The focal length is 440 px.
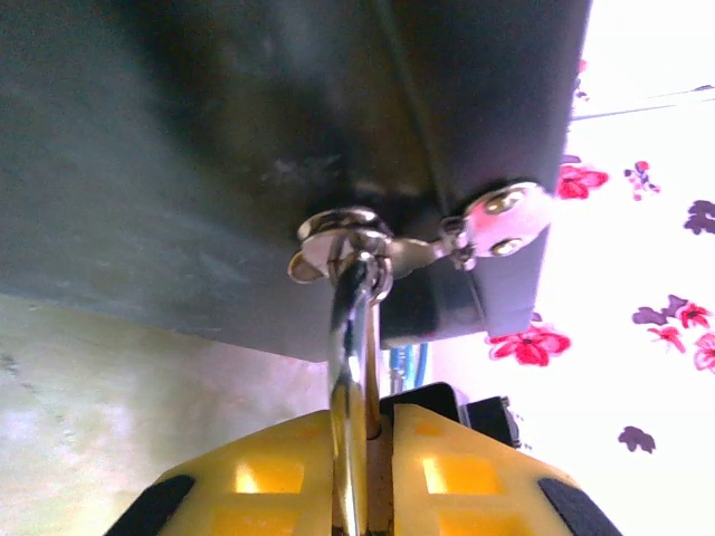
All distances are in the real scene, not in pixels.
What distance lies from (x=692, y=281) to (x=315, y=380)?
0.62m

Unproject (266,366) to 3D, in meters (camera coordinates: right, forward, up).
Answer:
(-0.042, 0.201, -0.046)

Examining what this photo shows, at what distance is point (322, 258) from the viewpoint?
0.07m

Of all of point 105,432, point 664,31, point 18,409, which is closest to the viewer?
point 18,409

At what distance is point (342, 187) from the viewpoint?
6.4cm

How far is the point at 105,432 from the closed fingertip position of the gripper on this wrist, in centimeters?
7.6

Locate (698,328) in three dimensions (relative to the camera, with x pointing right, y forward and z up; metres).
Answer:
(0.469, 0.596, -0.084)

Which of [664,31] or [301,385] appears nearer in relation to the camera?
[301,385]

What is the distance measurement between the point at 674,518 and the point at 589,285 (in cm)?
31.1

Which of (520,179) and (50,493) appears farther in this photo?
(50,493)

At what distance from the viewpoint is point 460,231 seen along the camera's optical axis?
72 mm

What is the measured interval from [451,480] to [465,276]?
0.155 ft

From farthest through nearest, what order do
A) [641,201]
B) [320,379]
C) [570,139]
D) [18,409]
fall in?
[570,139]
[641,201]
[320,379]
[18,409]

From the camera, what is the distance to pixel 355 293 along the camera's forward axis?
6.3 cm

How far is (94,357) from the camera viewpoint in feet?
0.39

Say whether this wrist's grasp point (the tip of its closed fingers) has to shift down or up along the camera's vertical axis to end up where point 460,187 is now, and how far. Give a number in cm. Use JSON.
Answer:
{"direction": "up", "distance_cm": 4.2}

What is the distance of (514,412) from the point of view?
631 mm

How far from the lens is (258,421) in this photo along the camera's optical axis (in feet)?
0.63

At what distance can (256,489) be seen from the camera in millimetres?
71

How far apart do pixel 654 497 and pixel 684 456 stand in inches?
2.58

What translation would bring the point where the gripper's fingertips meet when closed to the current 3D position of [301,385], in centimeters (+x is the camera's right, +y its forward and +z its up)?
(-3.1, 13.8, -3.3)

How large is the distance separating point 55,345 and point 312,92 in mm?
100

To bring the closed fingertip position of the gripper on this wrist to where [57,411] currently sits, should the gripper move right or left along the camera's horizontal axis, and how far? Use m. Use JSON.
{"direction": "left", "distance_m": 0.075}

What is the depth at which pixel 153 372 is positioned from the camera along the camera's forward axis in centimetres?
13.7

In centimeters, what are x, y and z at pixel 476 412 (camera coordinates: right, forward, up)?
(5.3, 19.5, -6.5)

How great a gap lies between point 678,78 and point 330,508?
830 mm

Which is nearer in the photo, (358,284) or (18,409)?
(358,284)
